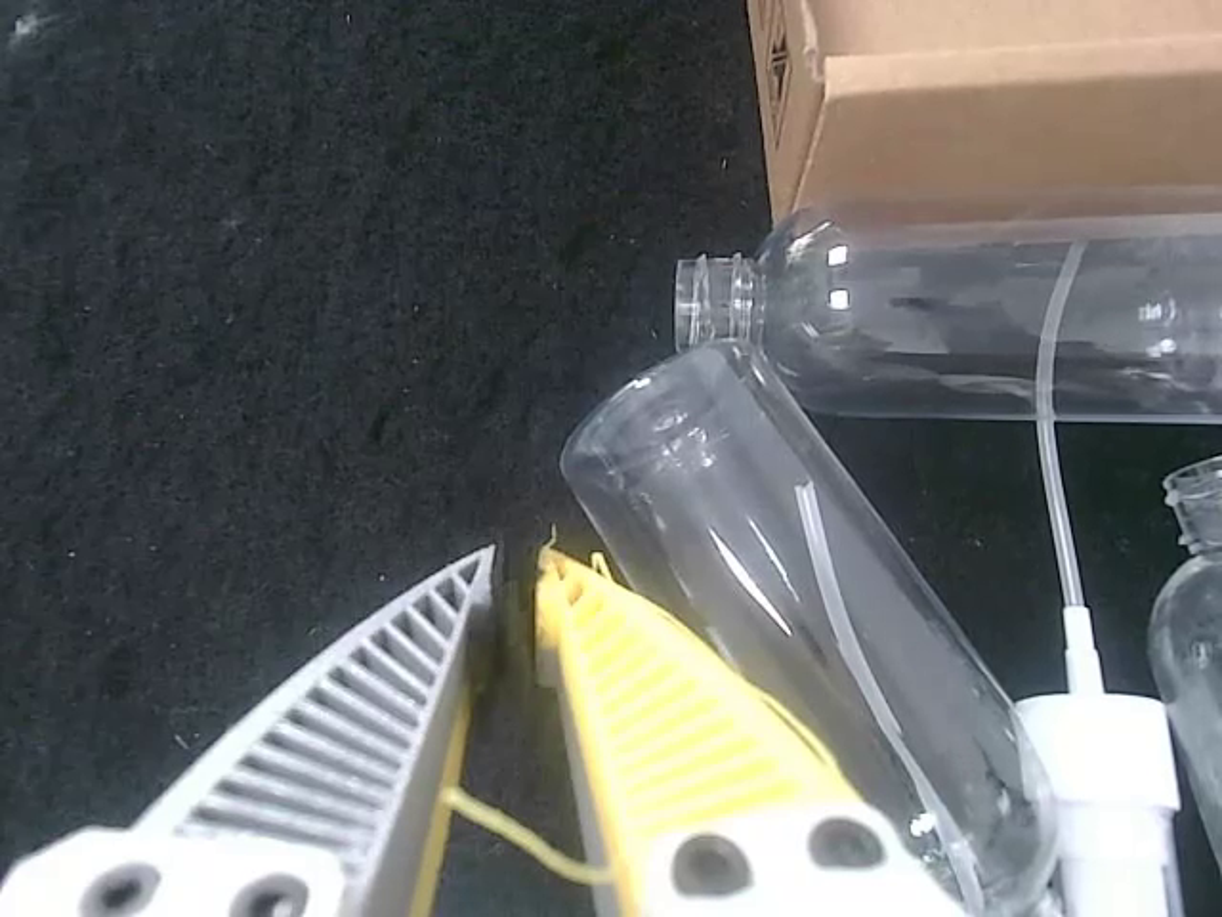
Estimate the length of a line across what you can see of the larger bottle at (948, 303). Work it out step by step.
Actual span ≈ 3.4 cm
Edge pixels: (947, 414), (950, 225)
Span in pixels = √((950 - 947)² + (414 - 225)²) = 189 px
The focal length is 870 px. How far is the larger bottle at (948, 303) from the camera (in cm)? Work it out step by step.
Distance from the camera = focal length × actual span / span in pixels = 870 × 3.4 / 189 = 15.7 cm
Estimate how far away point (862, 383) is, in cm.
15.9
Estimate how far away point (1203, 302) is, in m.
0.149
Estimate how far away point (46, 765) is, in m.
0.170
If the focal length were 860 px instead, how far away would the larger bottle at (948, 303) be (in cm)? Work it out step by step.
Distance from the camera = focal length × actual span / span in pixels = 860 × 3.4 / 189 = 15.5 cm
